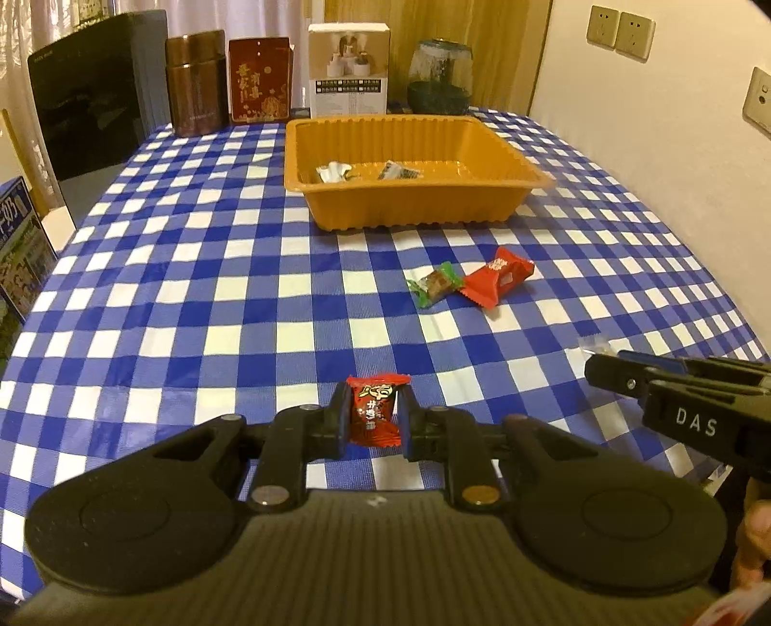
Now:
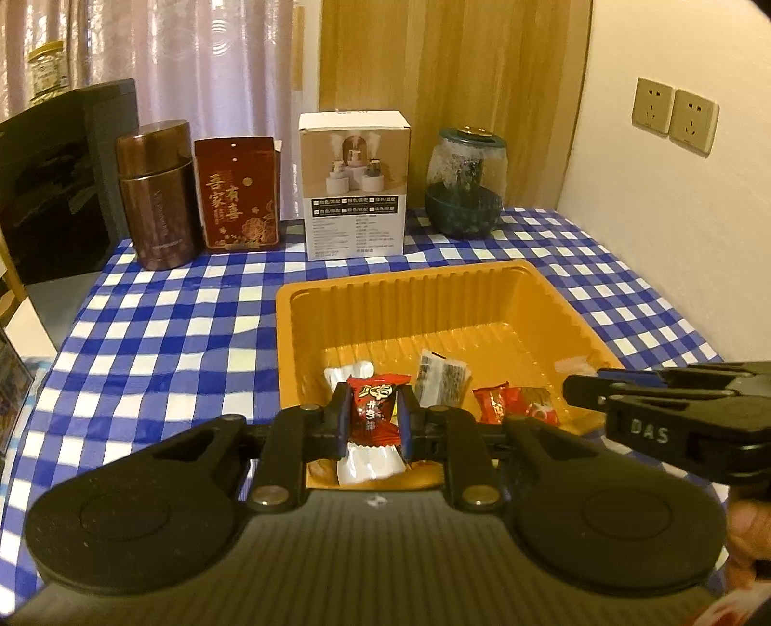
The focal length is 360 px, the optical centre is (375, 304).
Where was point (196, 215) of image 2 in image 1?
[225, 97]
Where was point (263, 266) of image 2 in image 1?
[276, 130]
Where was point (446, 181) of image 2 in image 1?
[422, 75]
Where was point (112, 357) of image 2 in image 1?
[155, 181]
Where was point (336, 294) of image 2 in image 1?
[329, 126]
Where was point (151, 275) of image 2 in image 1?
[185, 140]
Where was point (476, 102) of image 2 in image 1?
[451, 21]
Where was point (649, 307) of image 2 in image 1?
[597, 179]
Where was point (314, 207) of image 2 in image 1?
[317, 86]
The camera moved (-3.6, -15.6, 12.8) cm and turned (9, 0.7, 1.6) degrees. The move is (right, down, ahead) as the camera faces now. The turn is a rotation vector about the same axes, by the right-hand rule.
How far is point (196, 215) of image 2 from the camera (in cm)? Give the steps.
Same point in image 1: (225, 97)
Lens distortion: too large to triangulate
Depth ~ 45.9 cm
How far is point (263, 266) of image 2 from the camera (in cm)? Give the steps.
Same point in image 1: (276, 130)
Lens distortion: too large to triangulate
Depth ~ 46.9 cm
